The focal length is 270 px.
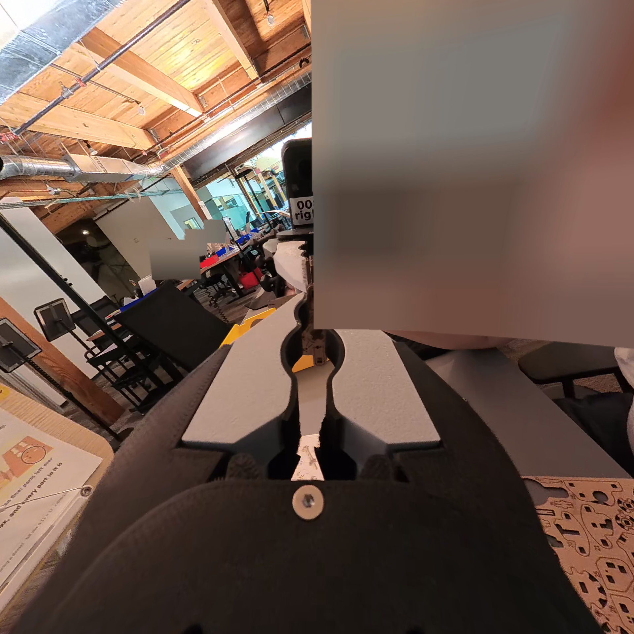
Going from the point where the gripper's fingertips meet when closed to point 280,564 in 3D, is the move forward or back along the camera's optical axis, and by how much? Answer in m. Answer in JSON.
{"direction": "back", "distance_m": 0.110}

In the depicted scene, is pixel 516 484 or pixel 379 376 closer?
pixel 516 484

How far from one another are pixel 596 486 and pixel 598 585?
0.254ft

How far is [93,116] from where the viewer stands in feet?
13.714

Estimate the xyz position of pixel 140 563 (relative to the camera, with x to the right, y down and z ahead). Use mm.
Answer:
(-29, 40, 43)

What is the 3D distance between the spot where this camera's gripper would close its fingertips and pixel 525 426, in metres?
0.322

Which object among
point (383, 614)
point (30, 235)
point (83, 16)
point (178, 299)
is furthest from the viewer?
point (30, 235)

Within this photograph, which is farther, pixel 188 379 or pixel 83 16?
pixel 83 16

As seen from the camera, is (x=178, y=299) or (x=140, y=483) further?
(x=178, y=299)

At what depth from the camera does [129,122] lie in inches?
192.35

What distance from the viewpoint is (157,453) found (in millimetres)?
62

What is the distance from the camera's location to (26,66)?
74.11 inches

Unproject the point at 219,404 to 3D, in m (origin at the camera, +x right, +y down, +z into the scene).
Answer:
(-0.027, 0.024, 0.074)

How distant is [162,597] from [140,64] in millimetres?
5443

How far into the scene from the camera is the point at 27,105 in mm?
3159

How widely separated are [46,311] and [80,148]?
3.897m

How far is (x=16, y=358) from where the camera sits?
1.884 metres

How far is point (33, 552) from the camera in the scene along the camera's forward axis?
0.948 feet

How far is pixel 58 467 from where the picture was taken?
0.350 meters

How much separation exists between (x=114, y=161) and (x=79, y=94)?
963mm

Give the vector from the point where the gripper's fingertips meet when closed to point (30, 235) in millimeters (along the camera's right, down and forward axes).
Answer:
(-4790, -1343, 4301)

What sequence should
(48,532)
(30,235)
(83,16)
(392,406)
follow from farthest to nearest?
(30,235) > (83,16) > (48,532) > (392,406)

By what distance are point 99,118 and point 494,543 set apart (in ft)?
20.975

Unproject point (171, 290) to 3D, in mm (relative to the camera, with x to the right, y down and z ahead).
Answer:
(-686, -123, 1251)

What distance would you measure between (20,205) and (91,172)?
4.564 feet

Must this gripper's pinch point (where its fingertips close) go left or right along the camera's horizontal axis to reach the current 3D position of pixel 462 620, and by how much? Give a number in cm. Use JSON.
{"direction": "right", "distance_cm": 2.1}

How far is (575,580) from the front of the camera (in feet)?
0.664
